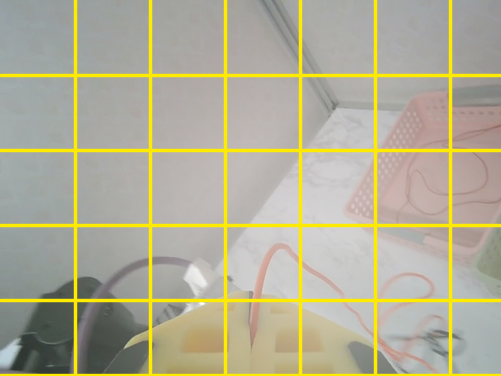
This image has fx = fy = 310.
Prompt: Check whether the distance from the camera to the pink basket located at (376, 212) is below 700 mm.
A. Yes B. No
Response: A

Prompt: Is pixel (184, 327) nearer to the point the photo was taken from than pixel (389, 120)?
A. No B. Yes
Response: B

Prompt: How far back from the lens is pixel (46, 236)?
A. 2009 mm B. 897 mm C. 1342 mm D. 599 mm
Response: D

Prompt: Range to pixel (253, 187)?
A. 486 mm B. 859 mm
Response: B

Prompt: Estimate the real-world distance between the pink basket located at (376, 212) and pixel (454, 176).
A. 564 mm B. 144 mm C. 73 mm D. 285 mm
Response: B

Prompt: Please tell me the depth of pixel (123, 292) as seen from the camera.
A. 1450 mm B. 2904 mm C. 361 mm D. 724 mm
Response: D

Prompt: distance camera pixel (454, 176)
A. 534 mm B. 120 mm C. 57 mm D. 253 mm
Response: A

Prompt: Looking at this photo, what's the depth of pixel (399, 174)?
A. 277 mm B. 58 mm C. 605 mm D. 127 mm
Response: C

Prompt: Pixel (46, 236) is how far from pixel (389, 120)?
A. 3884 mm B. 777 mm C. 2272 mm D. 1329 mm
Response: B

